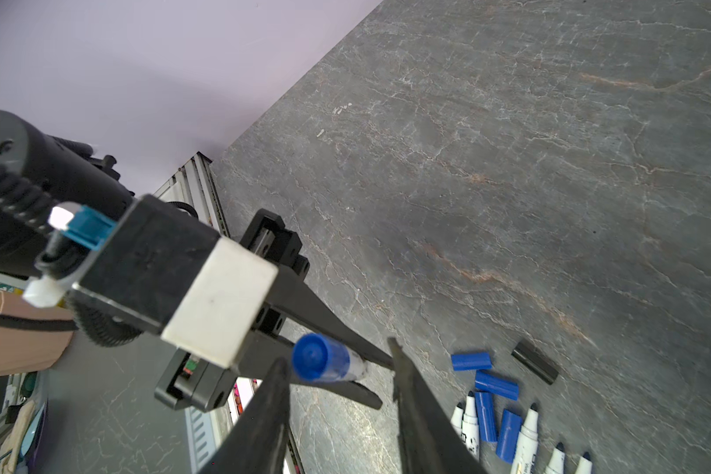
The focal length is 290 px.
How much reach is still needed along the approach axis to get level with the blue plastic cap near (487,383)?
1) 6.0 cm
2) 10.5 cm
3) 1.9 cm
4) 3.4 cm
2) 10.5 cm
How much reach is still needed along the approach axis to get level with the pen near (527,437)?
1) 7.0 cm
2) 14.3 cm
1) 7.0 cm
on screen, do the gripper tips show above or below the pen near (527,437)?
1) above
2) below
1) above
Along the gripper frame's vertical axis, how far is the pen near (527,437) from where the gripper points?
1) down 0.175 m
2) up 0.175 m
1) down 0.175 m
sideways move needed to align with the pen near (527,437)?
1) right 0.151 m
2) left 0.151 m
1) right 0.151 m
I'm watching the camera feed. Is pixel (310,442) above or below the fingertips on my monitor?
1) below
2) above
1) below
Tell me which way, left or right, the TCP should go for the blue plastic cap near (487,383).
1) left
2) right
2) right
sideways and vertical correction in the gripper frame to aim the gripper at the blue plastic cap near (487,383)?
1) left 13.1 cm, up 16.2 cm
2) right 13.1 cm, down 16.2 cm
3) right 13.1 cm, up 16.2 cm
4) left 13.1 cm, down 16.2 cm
2) right 13.1 cm, down 16.2 cm
